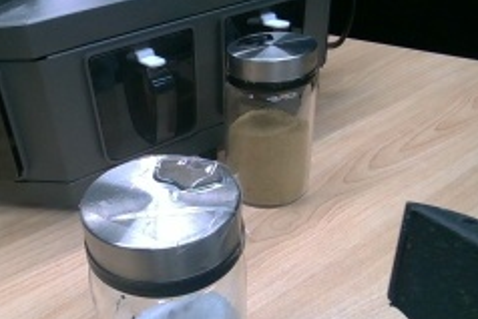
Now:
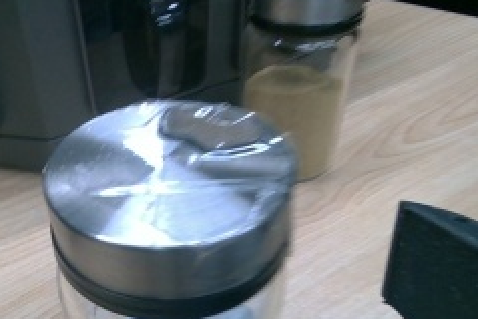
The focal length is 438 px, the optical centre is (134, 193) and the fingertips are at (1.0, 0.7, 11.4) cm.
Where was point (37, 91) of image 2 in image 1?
[59, 143]
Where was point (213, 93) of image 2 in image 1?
[203, 135]
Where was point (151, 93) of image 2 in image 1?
[152, 139]
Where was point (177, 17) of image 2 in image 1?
[169, 79]
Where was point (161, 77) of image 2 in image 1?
[159, 126]
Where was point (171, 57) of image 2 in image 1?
[166, 110]
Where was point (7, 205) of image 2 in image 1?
[36, 238]
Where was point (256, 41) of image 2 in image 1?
[233, 94]
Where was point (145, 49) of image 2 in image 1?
[145, 104]
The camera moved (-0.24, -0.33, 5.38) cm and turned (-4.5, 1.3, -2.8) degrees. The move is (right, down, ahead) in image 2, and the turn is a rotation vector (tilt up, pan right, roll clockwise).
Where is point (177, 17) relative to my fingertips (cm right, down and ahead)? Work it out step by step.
In image 1: (169, 79)
Lens distortion: small, but the point shifts too little to triangulate reliably
Depth ≈ 23.5 cm
Right of the camera = (x − centre x) × depth / focal length = (177 − 134) × 23.5 / 438 = 2.3 cm
Down from the camera = (y − centre y) × depth / focal length = (17 − 193) × 23.5 / 438 = -9.4 cm
Offset = (right, down, depth) − fingertips = (2.3, -9.4, 23.5) − (1.0, 0.7, 11.4) = (1.3, -10.1, 12.1) cm
Would closing now pinch that exact spot? no
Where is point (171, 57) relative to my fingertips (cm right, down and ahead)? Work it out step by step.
In image 1: (166, 110)
Lens distortion: small, but the point shifts too little to triangulate reliably
Depth ≈ 24.6 cm
Right of the camera = (x − centre x) × depth / focal length = (171 − 134) × 24.6 / 438 = 2.1 cm
Down from the camera = (y − centre y) × depth / focal length = (57 − 193) × 24.6 / 438 = -7.6 cm
Offset = (right, down, depth) − fingertips = (2.1, -7.6, 24.6) − (1.0, 0.7, 11.4) = (1.1, -8.3, 13.2) cm
Would closing now pinch that exact spot? no
